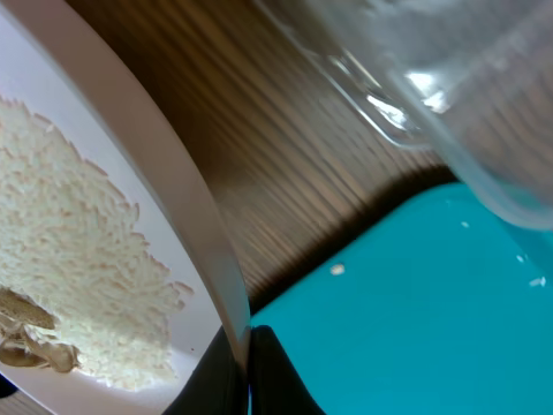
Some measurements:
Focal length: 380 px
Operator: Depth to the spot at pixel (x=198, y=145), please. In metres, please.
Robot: 0.197 metres.
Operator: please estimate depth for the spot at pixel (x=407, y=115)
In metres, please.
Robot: 0.192 metres.
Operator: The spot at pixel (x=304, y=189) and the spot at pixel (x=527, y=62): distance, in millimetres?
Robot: 121 millimetres.
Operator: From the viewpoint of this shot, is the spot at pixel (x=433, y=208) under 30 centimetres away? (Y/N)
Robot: Y.
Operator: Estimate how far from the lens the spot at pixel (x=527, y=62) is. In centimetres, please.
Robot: 18.6 centimetres.
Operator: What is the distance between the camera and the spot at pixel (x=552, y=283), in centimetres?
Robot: 23.6 centimetres.
